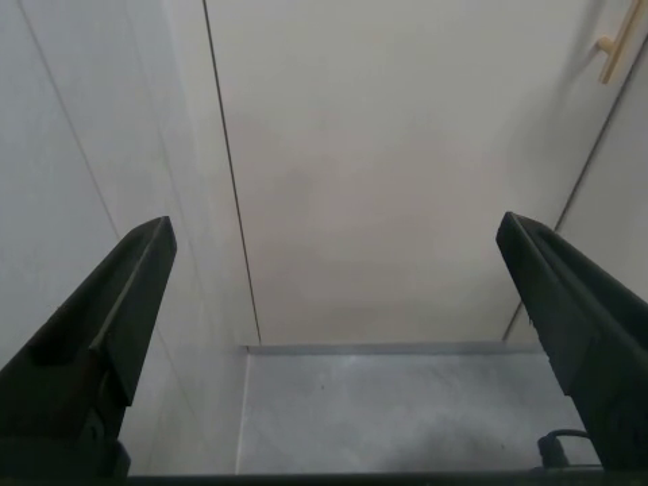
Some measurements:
[request] How far back from the lens is the surface at (411, 440)? Reply in plain English.
[reply] 26.5 inches.
[request] How far away from the viewer does the surface at (362, 392) sit? Reply in plain English.
[reply] Maybe 28.2 inches.
[request] Depth reading at the surface at (415, 362)? Reply in plain English.
[reply] Its depth is about 29.7 inches.
[request] What is the Euclidean distance between the surface at (411, 440) and the surface at (362, 392)? Reply in plain English.
[reply] My estimate is 4.0 inches.
[request] Estimate depth: the surface at (362, 458). Reply in plain English.
[reply] I'd estimate 25.7 inches.
